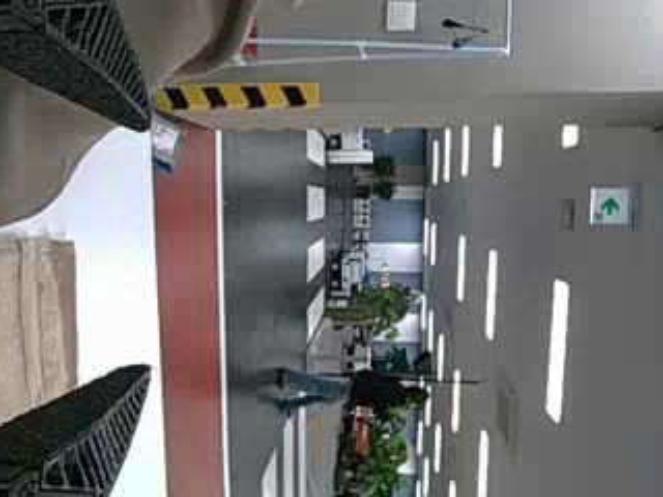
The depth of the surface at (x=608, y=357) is 3.10 metres.
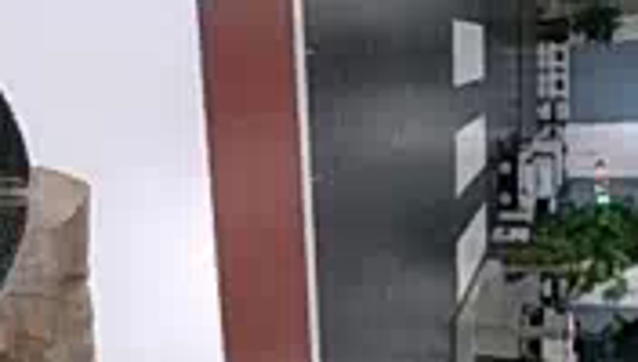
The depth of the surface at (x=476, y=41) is 7.75 metres.
